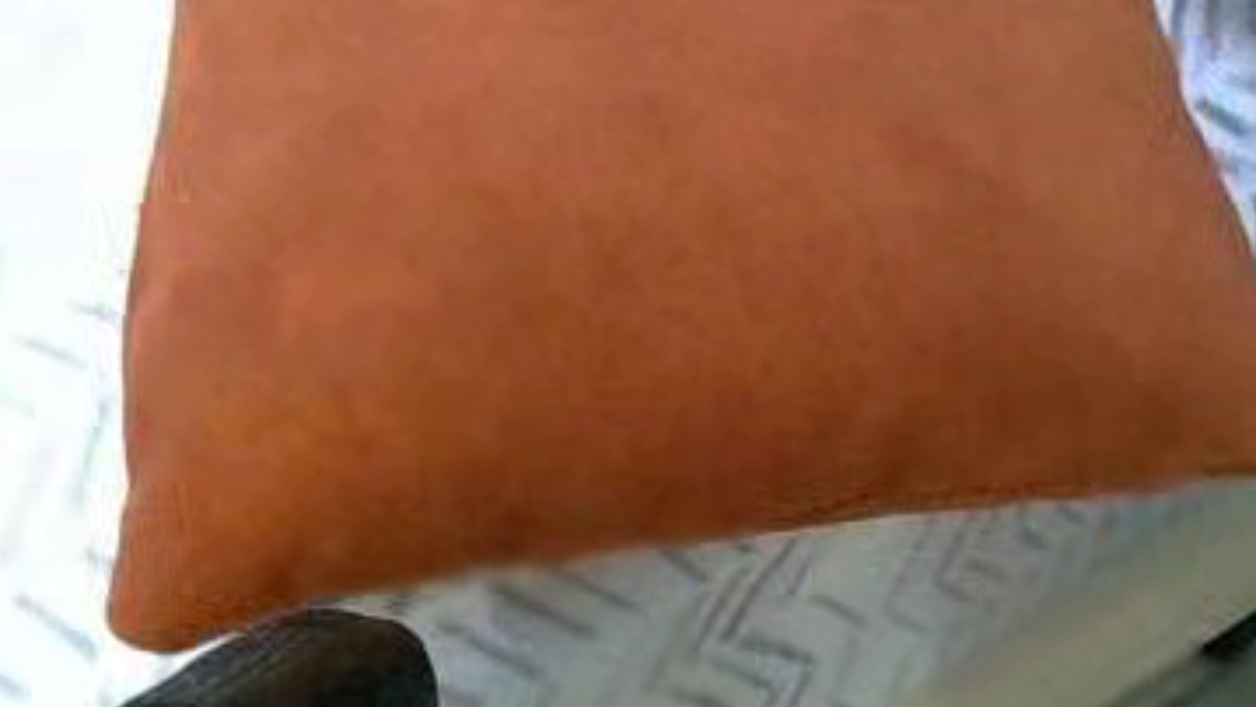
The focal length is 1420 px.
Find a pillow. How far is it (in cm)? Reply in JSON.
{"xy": [680, 145], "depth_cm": 26.2}
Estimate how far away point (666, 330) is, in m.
0.26
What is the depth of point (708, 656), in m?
0.39
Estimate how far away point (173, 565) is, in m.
0.27
